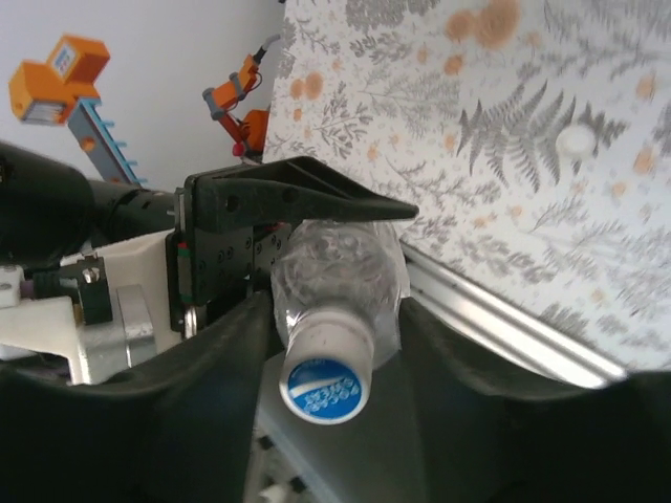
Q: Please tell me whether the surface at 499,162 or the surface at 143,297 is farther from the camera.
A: The surface at 499,162.
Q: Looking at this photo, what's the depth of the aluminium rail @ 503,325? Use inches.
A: About 17.3 inches.
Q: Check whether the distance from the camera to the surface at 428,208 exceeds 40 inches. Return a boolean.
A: False
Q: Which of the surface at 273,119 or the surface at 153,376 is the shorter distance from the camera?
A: The surface at 153,376.
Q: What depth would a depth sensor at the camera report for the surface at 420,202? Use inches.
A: About 19.6 inches.
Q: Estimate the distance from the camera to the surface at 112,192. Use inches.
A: About 9.0 inches.
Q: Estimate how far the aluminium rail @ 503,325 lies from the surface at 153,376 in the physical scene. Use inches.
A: About 16.7 inches.
